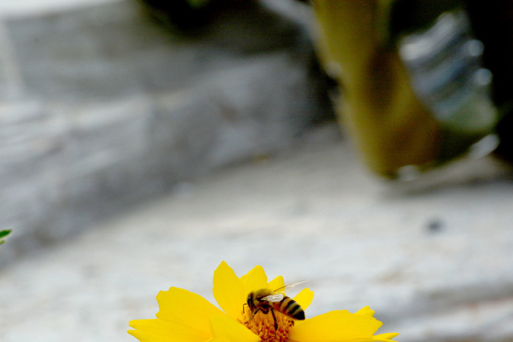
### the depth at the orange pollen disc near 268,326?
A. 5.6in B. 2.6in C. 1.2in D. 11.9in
A. 5.6in

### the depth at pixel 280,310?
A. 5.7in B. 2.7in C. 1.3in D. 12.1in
A. 5.7in

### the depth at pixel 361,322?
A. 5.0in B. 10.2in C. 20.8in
A. 5.0in

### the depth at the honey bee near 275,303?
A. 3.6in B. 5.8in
B. 5.8in

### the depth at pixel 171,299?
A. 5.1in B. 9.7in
A. 5.1in

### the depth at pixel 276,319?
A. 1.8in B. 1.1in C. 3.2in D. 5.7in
D. 5.7in

